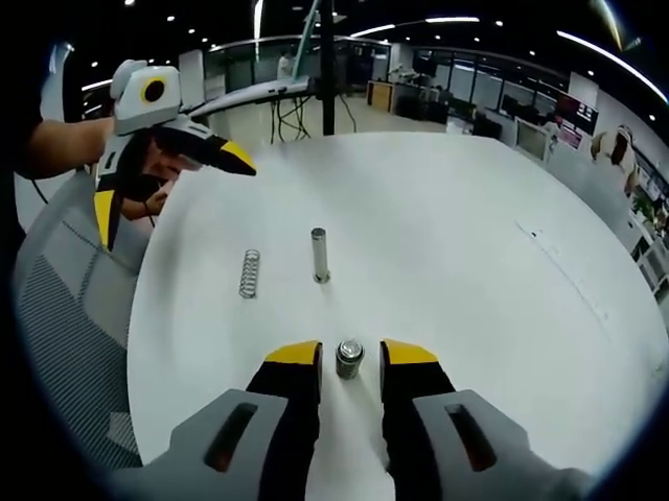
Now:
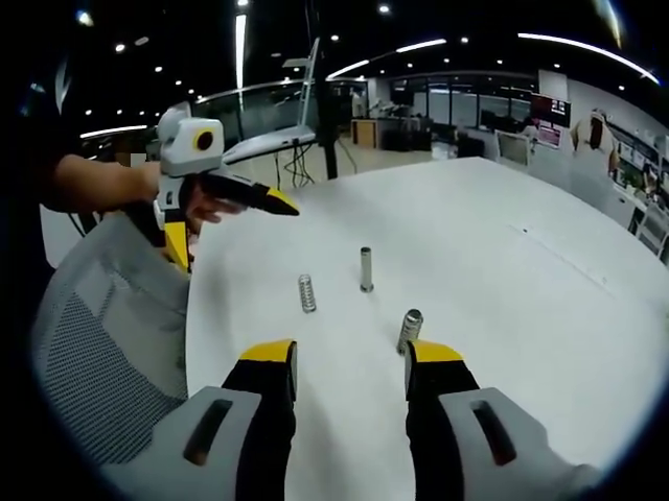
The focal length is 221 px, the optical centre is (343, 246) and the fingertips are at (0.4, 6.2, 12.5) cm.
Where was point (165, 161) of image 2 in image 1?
[116, 117]
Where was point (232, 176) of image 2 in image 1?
[187, 129]
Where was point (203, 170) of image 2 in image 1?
[155, 124]
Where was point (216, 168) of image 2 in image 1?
[172, 120]
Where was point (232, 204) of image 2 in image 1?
[188, 159]
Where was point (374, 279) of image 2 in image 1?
[331, 267]
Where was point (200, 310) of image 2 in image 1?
[148, 282]
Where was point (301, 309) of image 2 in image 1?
[238, 294]
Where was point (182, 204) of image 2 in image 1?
[125, 165]
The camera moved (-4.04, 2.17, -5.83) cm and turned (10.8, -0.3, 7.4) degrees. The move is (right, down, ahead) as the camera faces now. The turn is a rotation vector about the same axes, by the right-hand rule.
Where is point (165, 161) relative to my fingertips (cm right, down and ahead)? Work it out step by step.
In image 1: (116, 117)
Lens distortion: too large to triangulate
Estimated depth: about 18.0 cm
Right of the camera: about -20.6 cm
Down from the camera: about -9.8 cm
From the fingertips = (right, down, depth) - fingertips = (-20.6, -9.8, 18.0) - (0.4, 6.2, 12.5) = (-21.0, -16.0, 5.5) cm
Between the fingers? no
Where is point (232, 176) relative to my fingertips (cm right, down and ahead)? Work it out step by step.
In image 1: (187, 129)
Lens distortion: too large to triangulate
Estimated depth: about 24.9 cm
Right of the camera: about -14.2 cm
Down from the camera: about -8.9 cm
From the fingertips = (right, down, depth) - fingertips = (-14.2, -8.9, 24.9) - (0.4, 6.2, 12.5) = (-14.6, -15.1, 12.4) cm
Between the fingers? no
